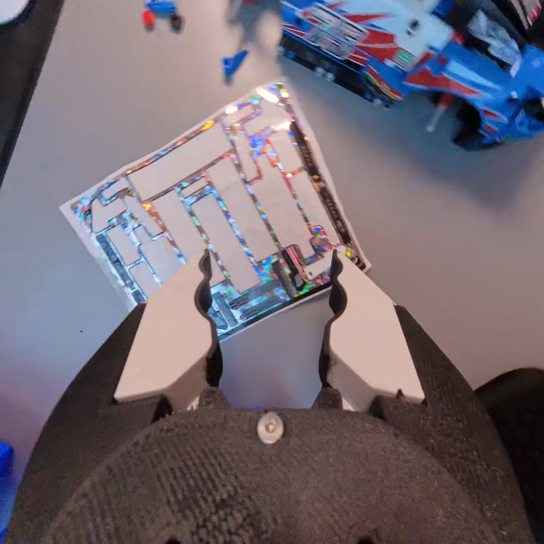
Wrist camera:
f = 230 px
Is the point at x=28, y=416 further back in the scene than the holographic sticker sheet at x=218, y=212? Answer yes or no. Yes
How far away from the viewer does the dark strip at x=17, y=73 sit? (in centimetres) 16.6 cm
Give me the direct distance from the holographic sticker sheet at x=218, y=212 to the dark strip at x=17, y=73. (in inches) 6.8 in
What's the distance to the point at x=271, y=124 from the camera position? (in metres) 0.174 m
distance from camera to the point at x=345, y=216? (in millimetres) 186 mm
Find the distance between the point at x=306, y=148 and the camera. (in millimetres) 178 mm
